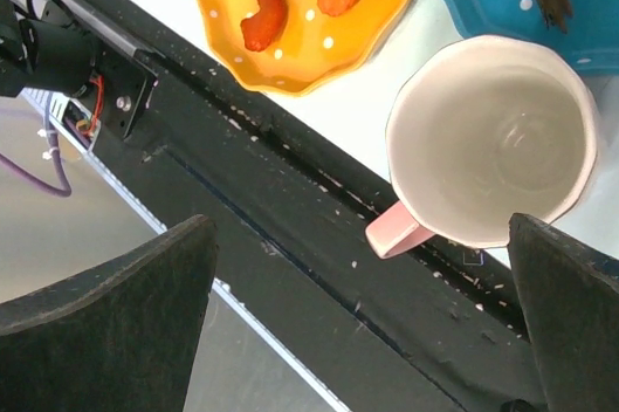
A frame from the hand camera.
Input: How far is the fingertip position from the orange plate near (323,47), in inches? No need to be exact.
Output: 9 in
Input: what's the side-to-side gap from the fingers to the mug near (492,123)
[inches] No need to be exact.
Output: right by 3 in
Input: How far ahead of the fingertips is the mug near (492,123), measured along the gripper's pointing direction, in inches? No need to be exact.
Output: 4 in
